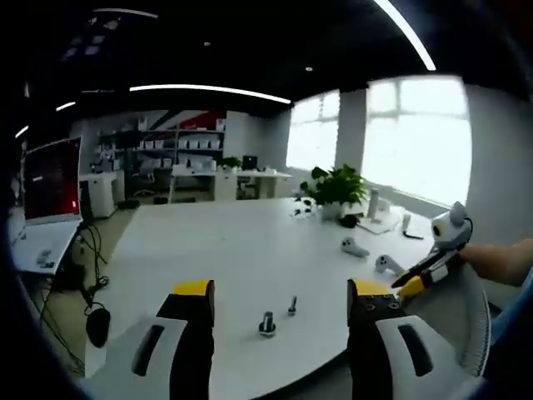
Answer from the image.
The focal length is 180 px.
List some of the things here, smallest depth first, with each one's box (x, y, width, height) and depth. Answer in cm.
- metal bolt: [259, 311, 17, 27], 29.4 cm
- white desk: [96, 199, 337, 201], 50.0 cm
- white VR controller: [376, 254, 29, 22], 54.2 cm
- white VR controller: [341, 237, 29, 21], 68.2 cm
- green potted plant: [300, 164, 66, 56], 102.2 cm
- white desk: [168, 165, 124, 38], 303.1 cm
- green potted plant: [218, 157, 24, 15], 343.0 cm
- office chair: [132, 159, 24, 38], 390.9 cm
- computer monitor: [242, 156, 15, 14], 393.7 cm
- office chair: [237, 177, 21, 22], 477.7 cm
- shelving unit: [175, 129, 51, 34], 508.8 cm

